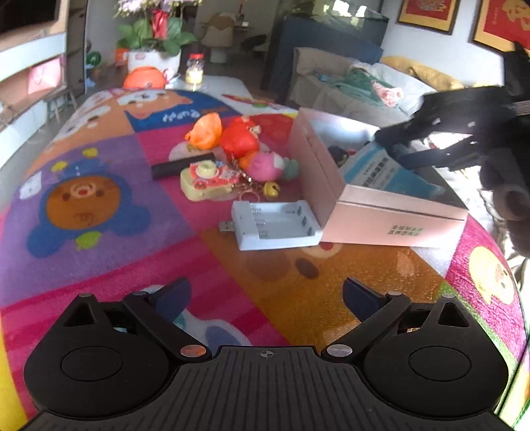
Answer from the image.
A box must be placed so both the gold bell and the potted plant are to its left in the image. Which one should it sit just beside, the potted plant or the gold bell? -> the gold bell
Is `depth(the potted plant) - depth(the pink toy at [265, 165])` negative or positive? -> positive
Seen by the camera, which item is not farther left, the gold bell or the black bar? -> the gold bell
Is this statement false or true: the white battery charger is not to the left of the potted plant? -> true
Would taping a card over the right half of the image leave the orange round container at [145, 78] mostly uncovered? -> yes
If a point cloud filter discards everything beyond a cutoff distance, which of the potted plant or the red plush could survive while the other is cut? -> the red plush
